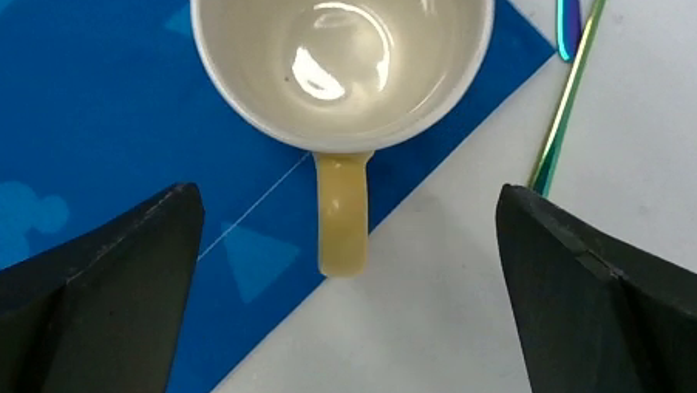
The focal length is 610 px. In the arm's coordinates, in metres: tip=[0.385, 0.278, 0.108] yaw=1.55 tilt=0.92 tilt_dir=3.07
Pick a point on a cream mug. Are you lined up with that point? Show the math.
Cream mug: at (342, 0)
Where the gripper would land if it went straight down: (343, 192)
Error right in the picture ≈ 0.003 m
Error up in the picture ≈ 0.067 m
Picture right, in the arm's axes = (cos(yaw), sin(yaw)) = (cos(1.55), sin(1.55)) = (0.021, 1.000)
Picture up, in the arm's axes = (-sin(yaw), cos(yaw)) = (-1.000, 0.021)
Move = error right * picture right + error up * picture up = 0.003 * (0.021, 1.000) + 0.067 * (-1.000, 0.021) = (-0.067, 0.004) m
New position = tip + move = (0.385, 0.278) + (-0.067, 0.004) = (0.318, 0.282) m
Distance to move = sqrt((-0.067)^2 + 0.004^2) = 0.067 m
Lined up (within 0.02 m)? 0.067 >= 0.02, so no
